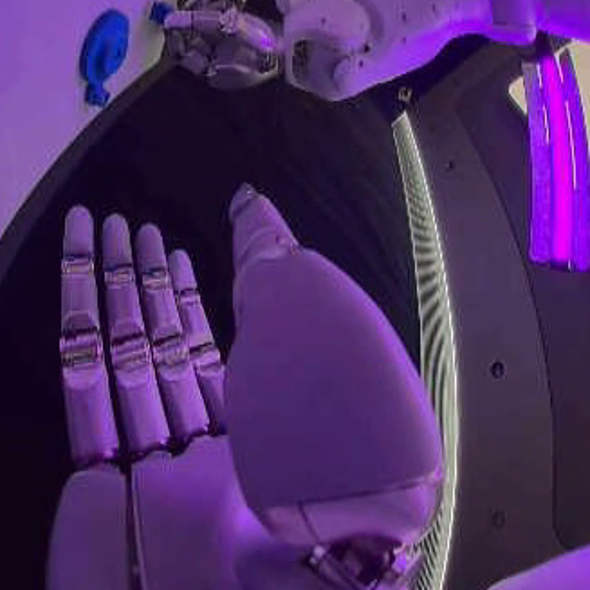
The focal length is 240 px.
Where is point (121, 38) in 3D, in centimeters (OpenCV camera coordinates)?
(-14.9, -19.1, 13.5)

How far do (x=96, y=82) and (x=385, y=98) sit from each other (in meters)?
2.79

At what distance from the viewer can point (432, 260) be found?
1.45m

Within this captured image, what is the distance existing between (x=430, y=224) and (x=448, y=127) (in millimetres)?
821

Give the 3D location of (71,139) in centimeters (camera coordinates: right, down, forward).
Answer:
(-22.8, -13.3, 16.1)

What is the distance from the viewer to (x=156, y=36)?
0.701ft

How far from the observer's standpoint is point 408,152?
197.1 centimetres

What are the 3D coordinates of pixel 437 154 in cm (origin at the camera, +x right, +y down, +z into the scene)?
(119.7, -89.8, 170.8)

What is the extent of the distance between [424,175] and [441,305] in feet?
3.08

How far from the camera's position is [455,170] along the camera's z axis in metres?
1.53

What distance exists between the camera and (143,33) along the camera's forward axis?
0.18 meters

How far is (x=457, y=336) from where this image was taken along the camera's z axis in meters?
1.22

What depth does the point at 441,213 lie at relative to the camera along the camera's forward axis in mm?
1542

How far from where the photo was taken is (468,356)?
113.8cm

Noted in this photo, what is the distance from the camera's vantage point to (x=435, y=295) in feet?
4.43
